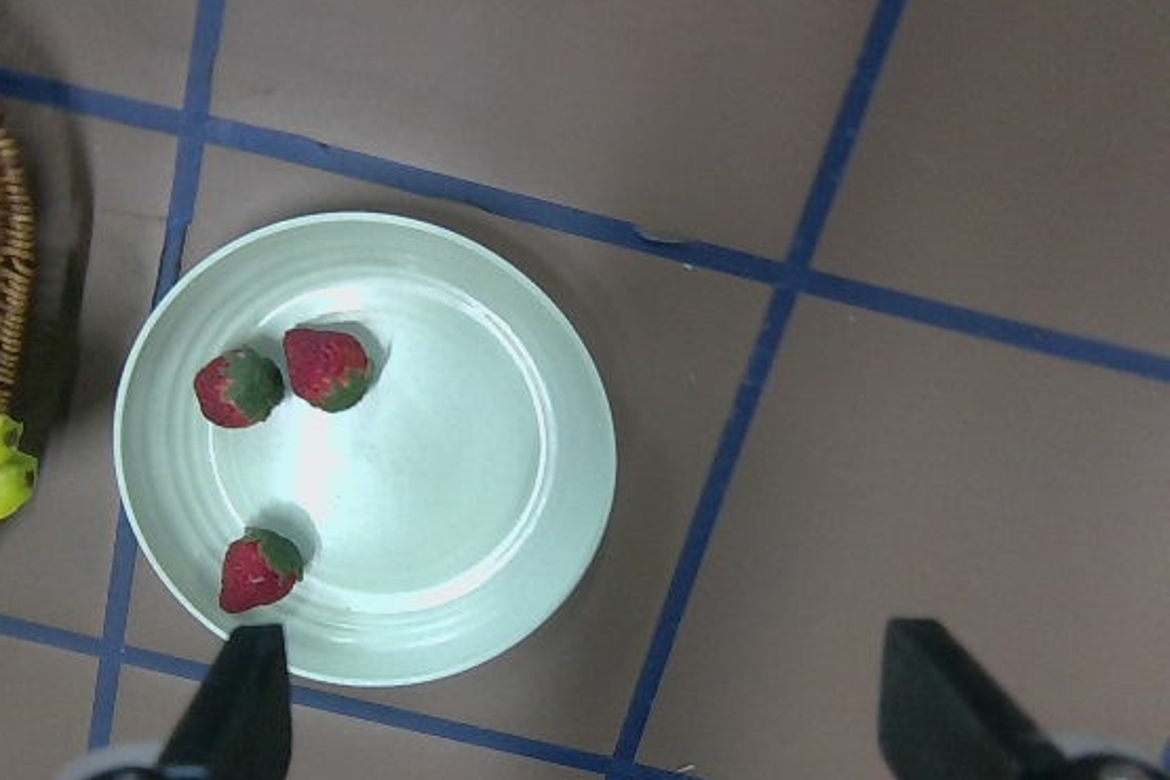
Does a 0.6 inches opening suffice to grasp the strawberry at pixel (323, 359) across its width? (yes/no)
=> no
